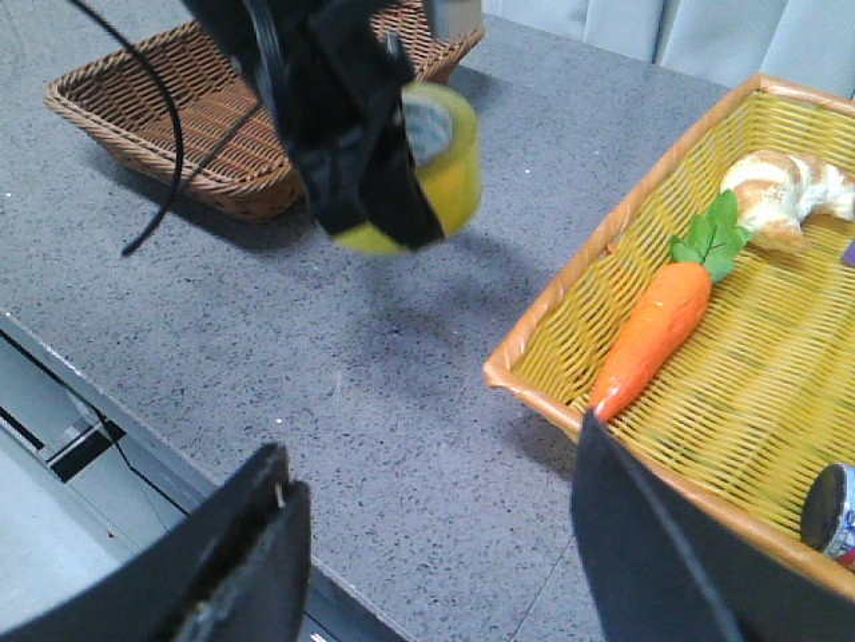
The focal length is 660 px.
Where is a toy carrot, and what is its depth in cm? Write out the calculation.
Pixel: (669, 310)
Endpoints: (644, 292), (697, 324)
Span in the image = √((697 - 644)² + (324 - 292)²) = 62 px
True span ≈ 3.8 cm
Depth = focal length × true span / span in the image = 660 × 3.8 / 62 = 40.5 cm
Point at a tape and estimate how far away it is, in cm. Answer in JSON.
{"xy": [441, 119], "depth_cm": 38.2}
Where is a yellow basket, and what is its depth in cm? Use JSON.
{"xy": [746, 413], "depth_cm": 39.3}
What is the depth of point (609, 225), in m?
0.432
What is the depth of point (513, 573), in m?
0.334
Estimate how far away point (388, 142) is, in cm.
30.8
